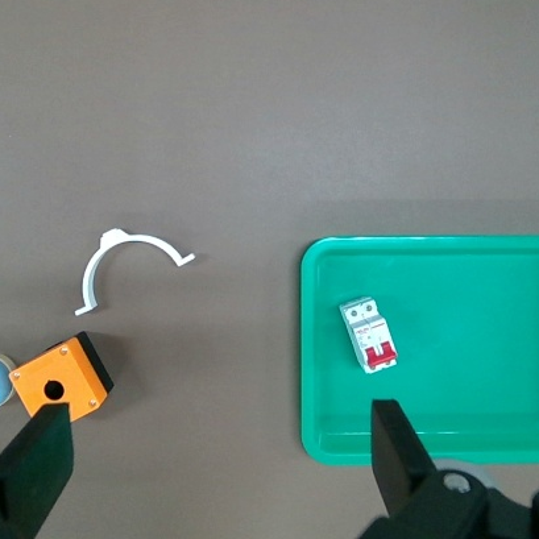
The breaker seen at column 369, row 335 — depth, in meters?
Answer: Roughly 0.54 m.
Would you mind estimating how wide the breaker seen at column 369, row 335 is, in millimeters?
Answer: Around 41 mm, I'd say.
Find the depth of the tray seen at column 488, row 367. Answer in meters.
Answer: The tray seen at column 488, row 367 sits about 0.61 m away.
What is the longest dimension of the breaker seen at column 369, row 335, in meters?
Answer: Probably 0.08 m.
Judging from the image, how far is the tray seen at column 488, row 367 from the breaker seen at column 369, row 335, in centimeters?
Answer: roughly 18 cm
